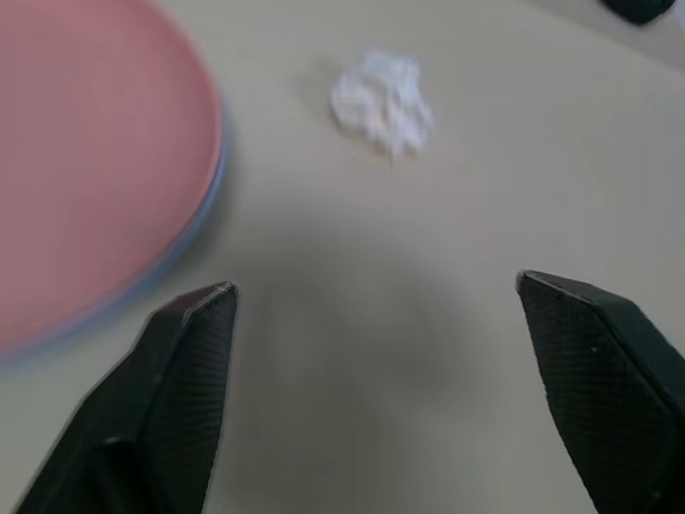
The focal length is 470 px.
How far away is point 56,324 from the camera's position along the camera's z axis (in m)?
0.126

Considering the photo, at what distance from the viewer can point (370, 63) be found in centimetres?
23.1

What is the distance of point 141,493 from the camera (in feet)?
0.195

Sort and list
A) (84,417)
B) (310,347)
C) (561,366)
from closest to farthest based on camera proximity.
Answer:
(84,417), (561,366), (310,347)

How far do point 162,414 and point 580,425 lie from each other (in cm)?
6.5

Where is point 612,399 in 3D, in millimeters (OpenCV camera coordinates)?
(40, 21, 69)

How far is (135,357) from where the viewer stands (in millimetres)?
66

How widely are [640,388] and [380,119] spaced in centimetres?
18.1

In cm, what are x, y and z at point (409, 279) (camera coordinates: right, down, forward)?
(2.7, 0.9, 18.9)

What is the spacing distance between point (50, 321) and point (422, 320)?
121mm

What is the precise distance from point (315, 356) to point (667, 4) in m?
0.544

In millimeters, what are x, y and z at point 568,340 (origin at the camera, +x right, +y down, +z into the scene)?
(39, 15, 81)

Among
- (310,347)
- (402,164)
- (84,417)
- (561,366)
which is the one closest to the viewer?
(84,417)

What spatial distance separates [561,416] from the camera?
8.3 centimetres

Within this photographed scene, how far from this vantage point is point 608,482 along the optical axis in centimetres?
7.0

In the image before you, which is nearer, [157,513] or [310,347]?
[157,513]

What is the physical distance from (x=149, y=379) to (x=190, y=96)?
6.13 inches

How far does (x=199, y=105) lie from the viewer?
0.612ft

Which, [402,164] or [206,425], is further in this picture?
[402,164]

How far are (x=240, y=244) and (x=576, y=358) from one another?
0.124 meters

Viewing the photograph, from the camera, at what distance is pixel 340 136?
232 mm

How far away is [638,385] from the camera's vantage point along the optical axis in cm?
6.4

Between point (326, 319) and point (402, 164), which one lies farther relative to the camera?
point (402, 164)
